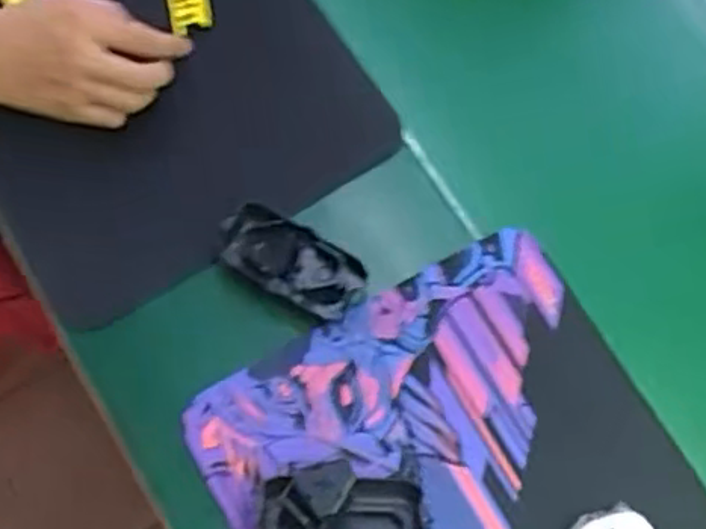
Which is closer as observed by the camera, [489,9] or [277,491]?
[277,491]

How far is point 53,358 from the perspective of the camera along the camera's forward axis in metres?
1.28

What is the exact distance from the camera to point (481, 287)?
64.7 centimetres

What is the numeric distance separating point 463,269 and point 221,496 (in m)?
0.24

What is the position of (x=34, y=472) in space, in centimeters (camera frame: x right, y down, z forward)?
(-49.6, 32.3, 132.9)

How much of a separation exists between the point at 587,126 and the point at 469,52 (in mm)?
222

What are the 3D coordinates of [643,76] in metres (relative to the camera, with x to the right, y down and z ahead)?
(0.417, -0.267, 1.295)

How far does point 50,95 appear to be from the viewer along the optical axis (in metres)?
0.66

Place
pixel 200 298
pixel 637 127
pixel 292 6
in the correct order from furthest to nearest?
pixel 637 127 → pixel 292 6 → pixel 200 298

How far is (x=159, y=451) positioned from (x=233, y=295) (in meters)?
0.12

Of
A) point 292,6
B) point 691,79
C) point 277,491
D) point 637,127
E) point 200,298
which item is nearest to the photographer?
point 277,491

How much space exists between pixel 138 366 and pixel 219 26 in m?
0.28

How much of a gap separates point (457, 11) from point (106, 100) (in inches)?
31.25

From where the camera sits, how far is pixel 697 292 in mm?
1375

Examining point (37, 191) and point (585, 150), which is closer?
point (37, 191)

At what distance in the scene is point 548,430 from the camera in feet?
2.25

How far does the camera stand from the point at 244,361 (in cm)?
62.9

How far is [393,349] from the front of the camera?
2.069 feet

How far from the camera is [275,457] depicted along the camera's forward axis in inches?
23.73

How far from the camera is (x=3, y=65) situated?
64.5cm

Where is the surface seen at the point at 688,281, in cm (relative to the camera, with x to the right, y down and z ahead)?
(52.4, 2.9, 138.0)

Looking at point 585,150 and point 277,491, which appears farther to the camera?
point 585,150

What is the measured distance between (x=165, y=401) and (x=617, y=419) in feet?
1.13
